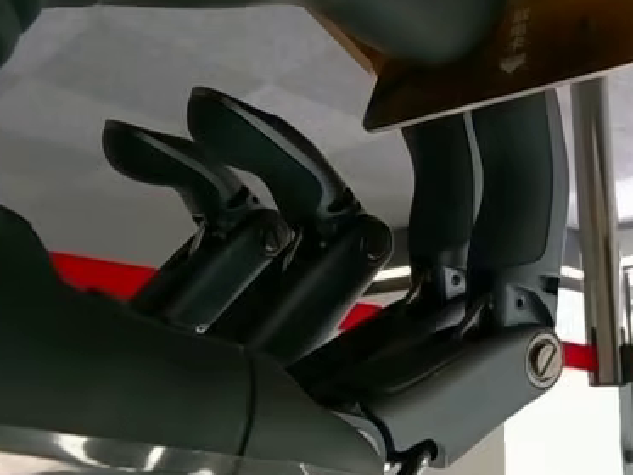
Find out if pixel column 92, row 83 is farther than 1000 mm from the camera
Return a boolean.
true
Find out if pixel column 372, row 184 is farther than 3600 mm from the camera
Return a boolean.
false
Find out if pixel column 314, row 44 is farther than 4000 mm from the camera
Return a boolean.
false
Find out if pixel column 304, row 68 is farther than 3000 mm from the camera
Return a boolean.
false
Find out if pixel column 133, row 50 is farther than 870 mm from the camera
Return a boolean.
true
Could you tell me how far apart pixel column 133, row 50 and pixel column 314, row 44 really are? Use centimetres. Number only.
48.5
